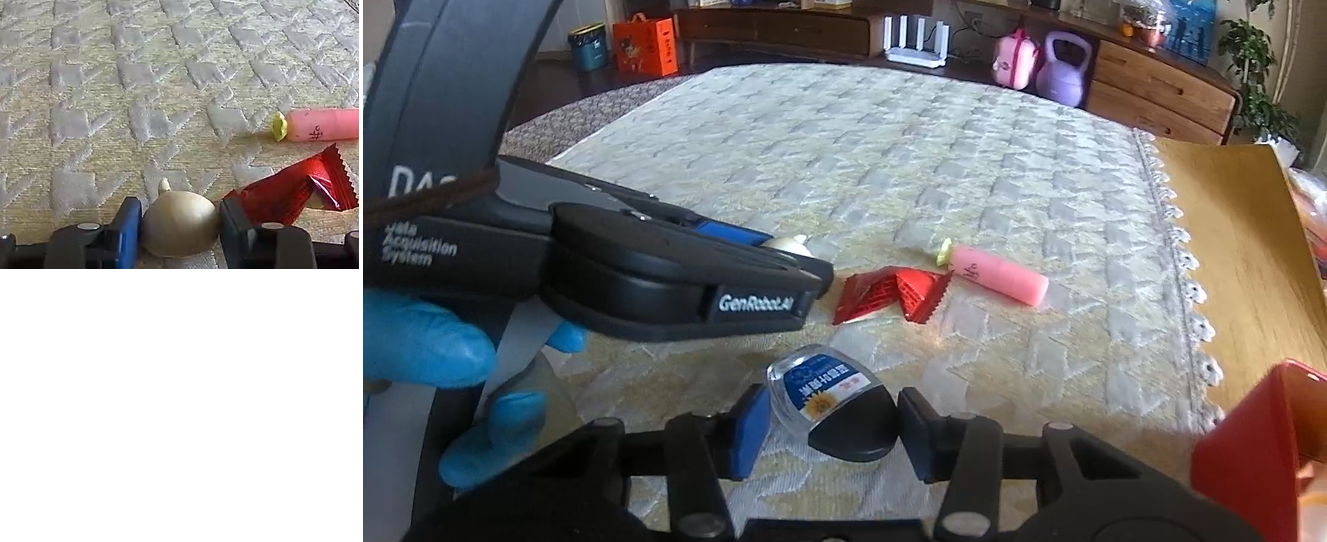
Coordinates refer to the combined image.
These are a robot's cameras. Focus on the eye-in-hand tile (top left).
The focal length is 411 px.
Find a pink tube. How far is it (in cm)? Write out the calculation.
Location: (329, 124)
Edges: (323, 108), (324, 141)
Span in pixels = √((324 − 323)² + (141 − 108)²) = 33 px
True span ≈ 1.8 cm
Distance from the camera = focal length × true span ÷ span in pixels = 411 × 1.8 ÷ 33 = 22.4 cm
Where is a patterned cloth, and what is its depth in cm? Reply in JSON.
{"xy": [74, 50], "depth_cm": 26.9}
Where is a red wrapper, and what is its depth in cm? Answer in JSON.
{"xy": [293, 191], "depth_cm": 16.4}
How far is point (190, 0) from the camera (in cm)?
33.7
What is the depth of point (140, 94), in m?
0.24
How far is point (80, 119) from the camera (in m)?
0.22
